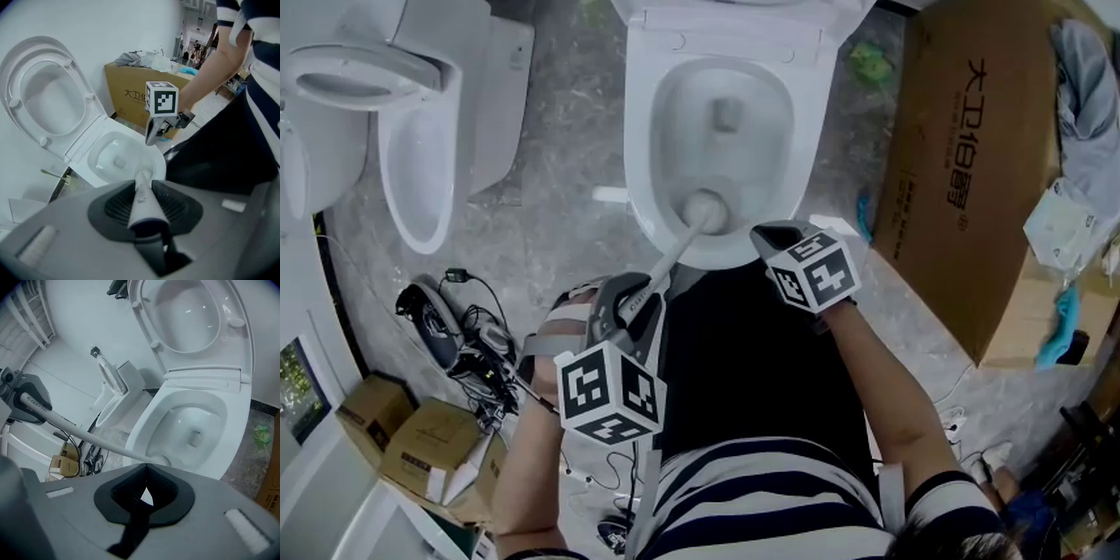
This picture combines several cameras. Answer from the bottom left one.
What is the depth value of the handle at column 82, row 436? 0.145 m
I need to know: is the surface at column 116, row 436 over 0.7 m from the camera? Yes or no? yes
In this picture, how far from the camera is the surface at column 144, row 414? 0.368 m
